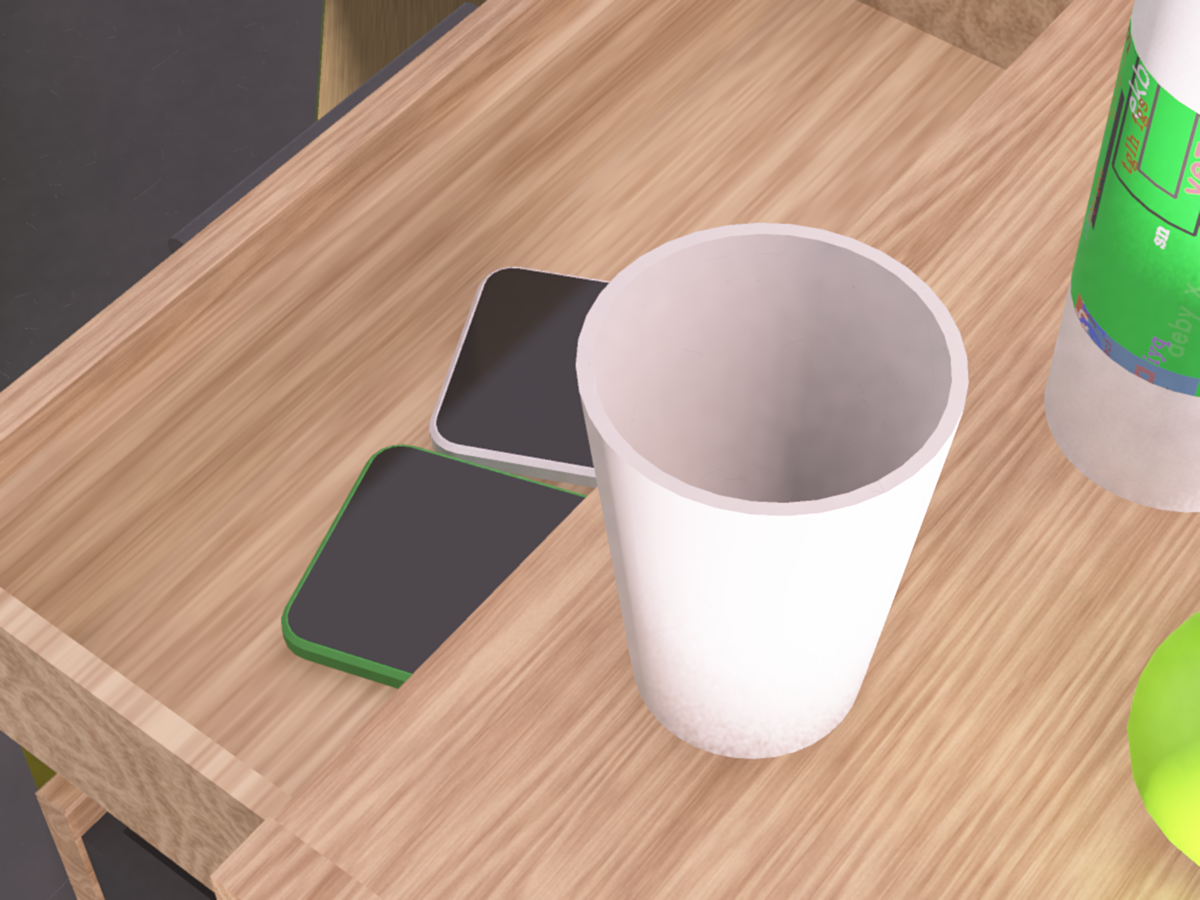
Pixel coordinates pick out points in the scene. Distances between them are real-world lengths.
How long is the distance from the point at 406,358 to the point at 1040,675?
25.8 cm

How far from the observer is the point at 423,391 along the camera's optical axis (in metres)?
0.66

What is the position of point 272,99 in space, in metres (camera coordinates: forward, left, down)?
(2.674, 0.398, -0.426)

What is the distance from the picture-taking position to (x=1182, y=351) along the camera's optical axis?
467 mm

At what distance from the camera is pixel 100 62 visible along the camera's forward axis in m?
2.72

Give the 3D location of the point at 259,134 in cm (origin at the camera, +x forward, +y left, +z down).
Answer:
(263.5, 40.8, -37.8)

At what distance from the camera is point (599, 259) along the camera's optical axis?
2.283 ft

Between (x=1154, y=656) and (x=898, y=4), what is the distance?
0.38 meters

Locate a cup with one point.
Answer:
[773, 418]

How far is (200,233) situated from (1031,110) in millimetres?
227

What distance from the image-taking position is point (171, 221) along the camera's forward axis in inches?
100.09

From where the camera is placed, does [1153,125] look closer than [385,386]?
Yes

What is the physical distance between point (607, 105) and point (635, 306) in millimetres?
294

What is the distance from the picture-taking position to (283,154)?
663 millimetres

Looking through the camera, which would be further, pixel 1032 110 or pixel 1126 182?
pixel 1032 110

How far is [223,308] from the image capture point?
59.6cm

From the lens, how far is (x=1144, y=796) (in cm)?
43.4
